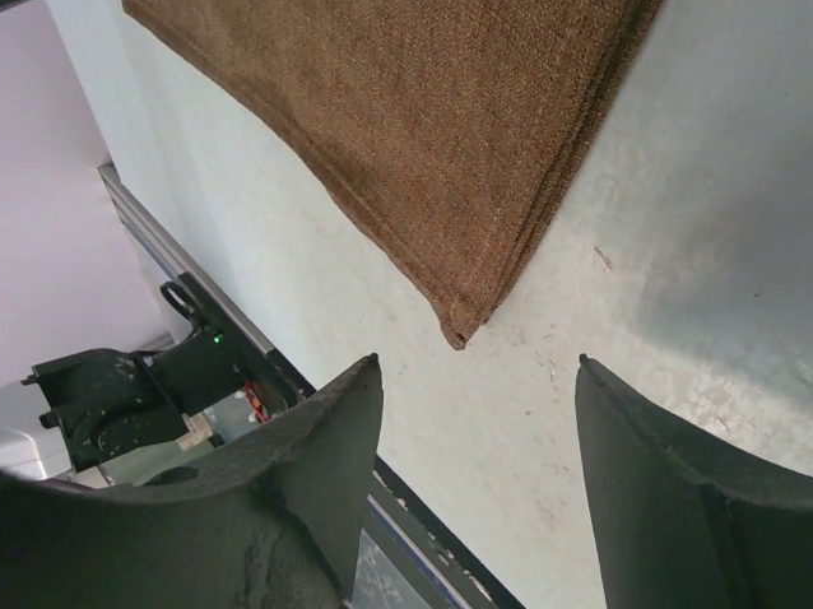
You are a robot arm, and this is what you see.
Operator: can u tell if the cloth at pixel 436,98 is left or right of gripper
Robot: Left.
Operator: Is the gripper going to be short of the cloth at pixel 436,98 even after moving 4 centimetres in the direction it points? True or false?
Robot: True.
